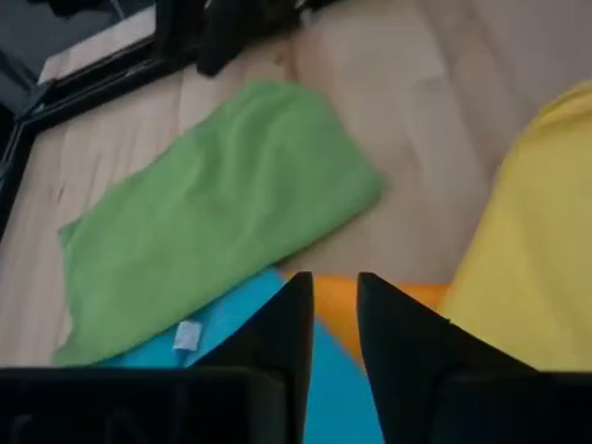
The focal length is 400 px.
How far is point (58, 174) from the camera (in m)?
0.489
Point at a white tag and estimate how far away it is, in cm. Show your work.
Position in the image: (188, 331)
Edges: (184, 349), (191, 320)
Size in the image = √((191 - 184)² + (349 - 320)²) = 30 px
Actual size ≈ 2.1 cm
Distance = focal length × actual size / size in the image = 400 × 2.1 / 30 = 28.0 cm
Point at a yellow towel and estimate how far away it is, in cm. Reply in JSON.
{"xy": [571, 294], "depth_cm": 22.7}
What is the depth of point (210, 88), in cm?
45.8
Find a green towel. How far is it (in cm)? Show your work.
Position in the image: (265, 178)
Edges: (67, 295), (340, 126)
Size in the image = √((340 - 67)² + (295 - 126)²) = 321 px
Actual size ≈ 30.2 cm
Distance = focal length × actual size / size in the image = 400 × 30.2 / 321 = 37.6 cm
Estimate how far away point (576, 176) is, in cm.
25.6
